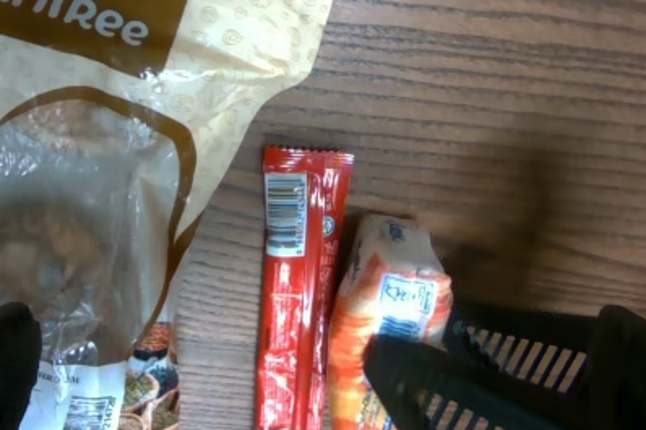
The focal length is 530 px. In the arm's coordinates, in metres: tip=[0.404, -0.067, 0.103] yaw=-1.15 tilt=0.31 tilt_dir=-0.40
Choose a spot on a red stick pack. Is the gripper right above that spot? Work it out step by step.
Red stick pack: at (304, 172)
Spot straight below the gripper: (238, 167)
Error right in the image ≈ 0.022 m
Error up in the image ≈ -0.001 m
Image right, in the arm's axes = (cos(yaw), sin(yaw)) = (cos(-1.15), sin(-1.15)) = (0.408, -0.913)
Image up, in the arm's axes = (-sin(yaw), cos(yaw)) = (0.913, 0.408)
Move = error right · image right + error up · image up = 0.022 · (0.408, -0.913) + (-0.001) · (0.913, 0.408) = (0.008, -0.020) m
Goal = tip + move = (0.404, -0.067) + (0.008, -0.020) = (0.412, -0.087) m
Distance to move = √(0.008² + (-0.020)²) = 0.022 m
Lined up (within 0.02 m)? 0.022 ≥ 0.02, so no
